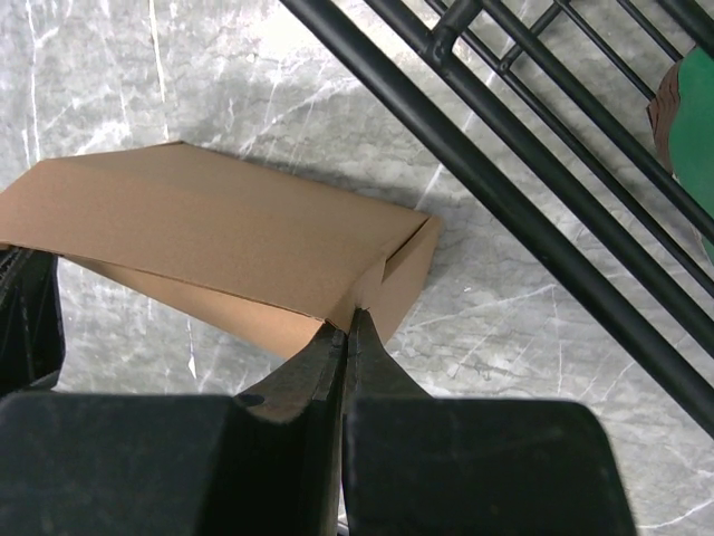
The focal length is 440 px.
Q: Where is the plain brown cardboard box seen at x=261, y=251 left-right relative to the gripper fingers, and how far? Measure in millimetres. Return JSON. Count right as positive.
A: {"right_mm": -31}
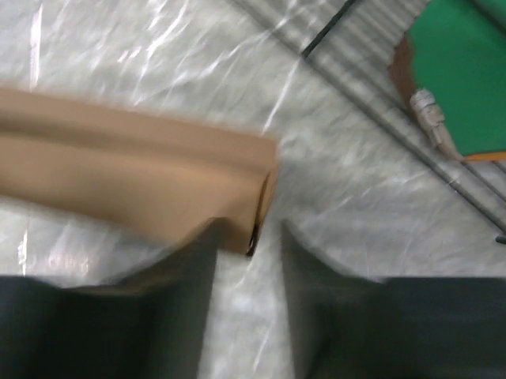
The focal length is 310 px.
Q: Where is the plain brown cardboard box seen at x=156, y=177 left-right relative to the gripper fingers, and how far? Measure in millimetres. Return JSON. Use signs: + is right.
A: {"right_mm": -40}
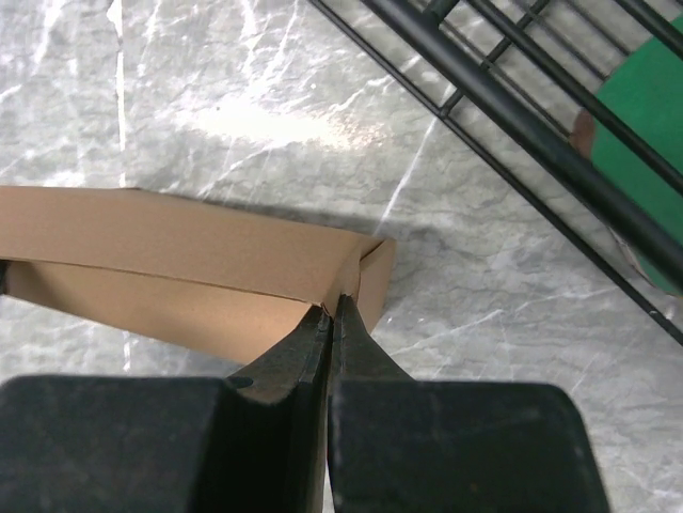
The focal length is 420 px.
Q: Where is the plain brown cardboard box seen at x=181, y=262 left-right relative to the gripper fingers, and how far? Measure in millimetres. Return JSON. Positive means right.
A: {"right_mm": -52}
